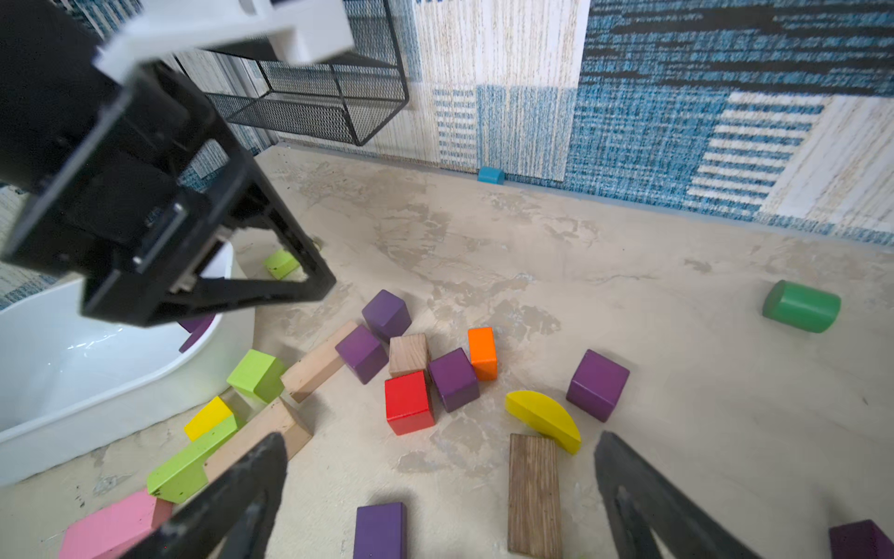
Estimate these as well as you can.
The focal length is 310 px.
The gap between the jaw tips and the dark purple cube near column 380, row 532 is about 5in.
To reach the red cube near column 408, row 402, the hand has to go left.
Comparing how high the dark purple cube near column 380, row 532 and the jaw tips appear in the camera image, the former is lower.
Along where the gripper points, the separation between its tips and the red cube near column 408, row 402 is 4in.
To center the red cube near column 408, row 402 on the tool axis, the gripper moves 1in to the left and 3in down.
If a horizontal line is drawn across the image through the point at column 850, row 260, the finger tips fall below it.
